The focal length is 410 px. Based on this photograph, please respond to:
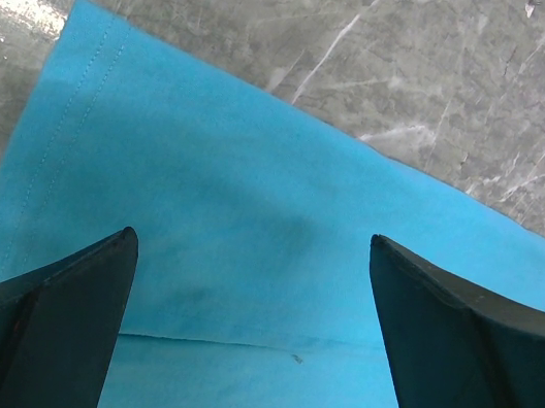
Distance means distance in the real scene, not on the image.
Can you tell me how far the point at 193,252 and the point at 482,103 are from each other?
0.202 m

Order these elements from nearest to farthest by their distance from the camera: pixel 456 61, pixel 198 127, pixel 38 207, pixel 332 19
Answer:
pixel 38 207 → pixel 198 127 → pixel 332 19 → pixel 456 61

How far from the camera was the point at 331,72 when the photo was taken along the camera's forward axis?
0.636ft

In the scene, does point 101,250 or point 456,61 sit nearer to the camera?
point 101,250

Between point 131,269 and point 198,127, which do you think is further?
point 198,127

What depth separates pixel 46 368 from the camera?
3.58 inches

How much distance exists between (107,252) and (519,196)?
296 mm

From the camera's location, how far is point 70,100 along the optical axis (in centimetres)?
13.5

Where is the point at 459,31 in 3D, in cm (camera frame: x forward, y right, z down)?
(22.8, 10.7, -9.9)

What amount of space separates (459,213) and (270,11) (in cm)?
18.1

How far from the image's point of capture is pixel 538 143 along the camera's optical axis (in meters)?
0.296

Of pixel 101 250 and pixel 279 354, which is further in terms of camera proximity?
pixel 279 354

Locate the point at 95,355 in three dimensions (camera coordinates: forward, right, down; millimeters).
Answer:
(116, -51, 44)

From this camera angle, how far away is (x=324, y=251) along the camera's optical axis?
21.9 cm

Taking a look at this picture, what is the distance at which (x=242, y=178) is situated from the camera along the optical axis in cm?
18.3

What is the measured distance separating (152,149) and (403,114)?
5.49 inches

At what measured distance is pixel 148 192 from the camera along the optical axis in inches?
6.38

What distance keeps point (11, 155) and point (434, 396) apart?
0.144 m

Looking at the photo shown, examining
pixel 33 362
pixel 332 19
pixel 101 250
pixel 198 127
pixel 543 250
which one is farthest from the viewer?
pixel 543 250

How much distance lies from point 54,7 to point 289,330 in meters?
0.181

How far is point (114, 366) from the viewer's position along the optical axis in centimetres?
17.5

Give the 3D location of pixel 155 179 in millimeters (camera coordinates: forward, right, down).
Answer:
(162, -47, -10)

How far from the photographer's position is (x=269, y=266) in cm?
20.3
